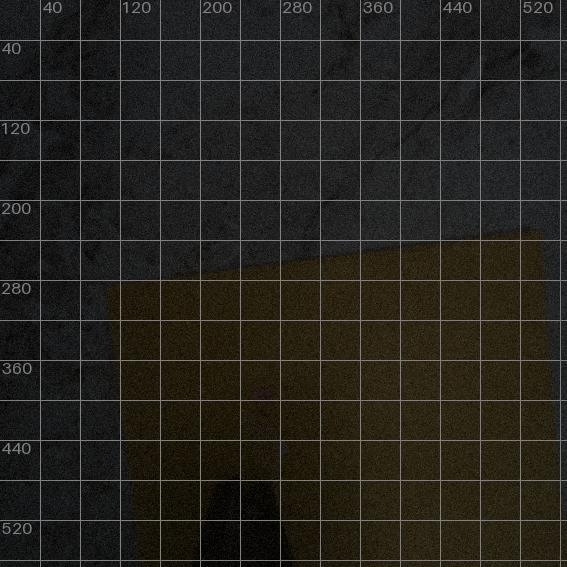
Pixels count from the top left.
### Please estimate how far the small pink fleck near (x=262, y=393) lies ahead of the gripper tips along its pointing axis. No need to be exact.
1 centimeter.

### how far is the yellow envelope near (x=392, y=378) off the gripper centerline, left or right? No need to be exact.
Right: 4 centimeters.

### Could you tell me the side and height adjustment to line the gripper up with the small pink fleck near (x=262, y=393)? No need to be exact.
Right: 1 centimeter, then up: 2 centimeters.

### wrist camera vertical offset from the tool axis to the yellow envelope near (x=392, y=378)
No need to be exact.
Up: 3 centimeters.

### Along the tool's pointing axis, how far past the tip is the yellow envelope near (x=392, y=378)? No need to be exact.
1 centimeter.

